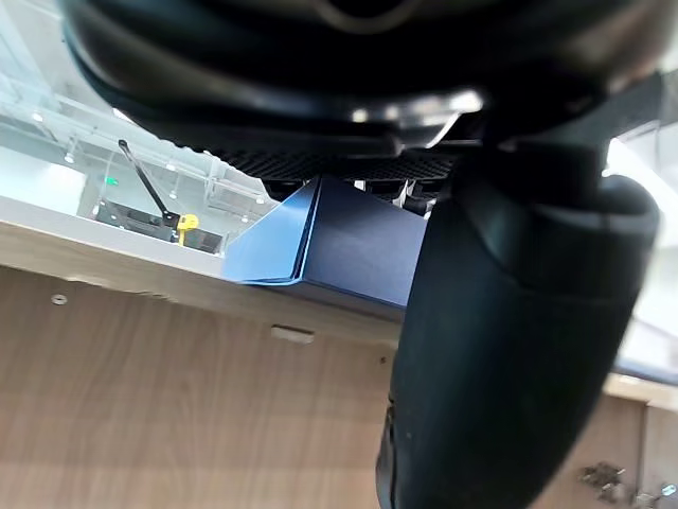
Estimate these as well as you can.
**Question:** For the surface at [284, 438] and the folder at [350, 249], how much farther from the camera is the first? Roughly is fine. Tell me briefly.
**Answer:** by 27 cm

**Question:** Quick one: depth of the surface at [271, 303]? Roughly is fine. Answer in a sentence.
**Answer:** The surface at [271, 303] sits about 17 cm away.

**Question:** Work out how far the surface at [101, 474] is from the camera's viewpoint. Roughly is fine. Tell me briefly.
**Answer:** Around 27 cm.

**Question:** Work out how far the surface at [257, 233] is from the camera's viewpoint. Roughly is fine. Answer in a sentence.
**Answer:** It's about 12 cm away.

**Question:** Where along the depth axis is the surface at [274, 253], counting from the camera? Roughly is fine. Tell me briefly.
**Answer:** 10 cm, roughly.

